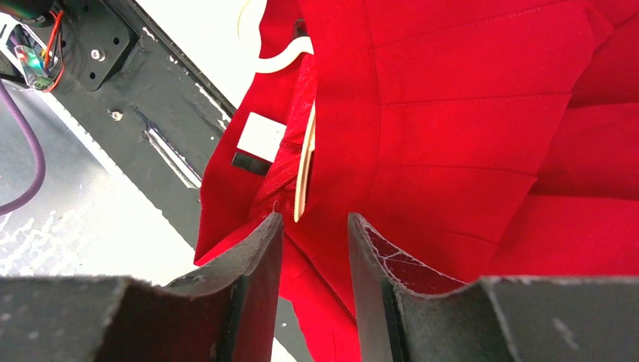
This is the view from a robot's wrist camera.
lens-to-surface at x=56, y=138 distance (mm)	319
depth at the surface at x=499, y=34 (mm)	191
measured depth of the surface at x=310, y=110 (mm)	241
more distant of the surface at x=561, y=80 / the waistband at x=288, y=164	waistband at x=288, y=164
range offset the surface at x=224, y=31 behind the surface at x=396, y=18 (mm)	66
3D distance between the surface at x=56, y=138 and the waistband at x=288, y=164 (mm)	249
